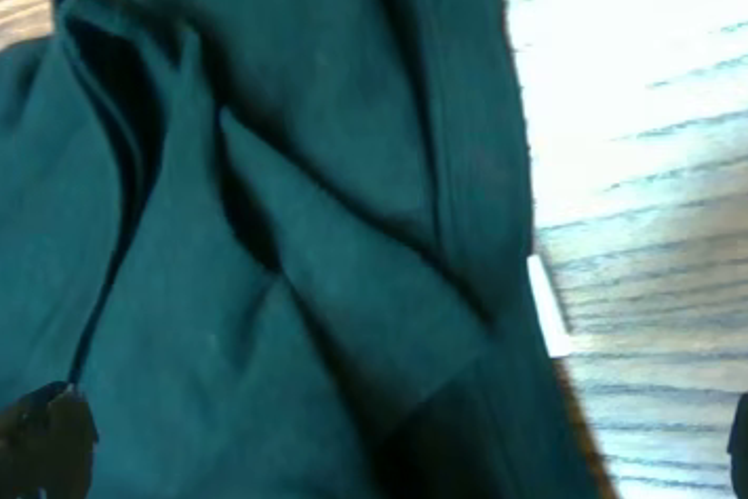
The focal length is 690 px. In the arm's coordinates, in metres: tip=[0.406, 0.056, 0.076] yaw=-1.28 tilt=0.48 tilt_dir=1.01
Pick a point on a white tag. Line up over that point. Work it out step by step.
White tag: pixel (540, 289)
Going straight down, the gripper lands at: (519, 287)
Gap right in the image ~ 0.005 m
Gap up in the image ~ 0.000 m
Image right, in the arm's axes = (cos(yaw), sin(yaw)) = (cos(-1.28), sin(-1.28)) = (0.287, -0.958)
Image up, in the arm's axes = (-sin(yaw), cos(yaw)) = (0.958, 0.287)
Move = gap right * image right + gap up * image up = 0.005 * (0.287, -0.958) + 0.000 * (0.958, 0.287) = (0.001, -0.005) m
Goal = tip + move = (0.406, 0.056) + (0.001, -0.005) = (0.407, 0.051) m
Length of the move = sqrt(0.001**2 + (-0.005)**2) = 0.005 m
Lined up before moving (within 0.02 m)? 0.005 < 0.02, so yes
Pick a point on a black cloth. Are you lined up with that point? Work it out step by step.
Black cloth: pixel (213, 154)
Going straight down, the gripper lands at: (519, 287)
Gap right in the image ~ -0.084 m
Gap up in the image ~ 0.033 m
Image right, in the arm's axes = (cos(yaw), sin(yaw)) = (cos(-1.28), sin(-1.28)) = (0.287, -0.958)
Image up, in the arm's axes = (-sin(yaw), cos(yaw)) = (0.958, 0.287)
Move = gap right * image right + gap up * image up = -0.084 * (0.287, -0.958) + 0.033 * (0.958, 0.287) = (0.008, 0.090) m
Goal = tip + move = (0.406, 0.056) + (0.008, 0.090) = (0.414, 0.146) m
Length of the move = sqrt(0.008**2 + 0.090**2) = 0.090 m
Lined up (within 0.02 m)? 0.090 >= 0.02, so no
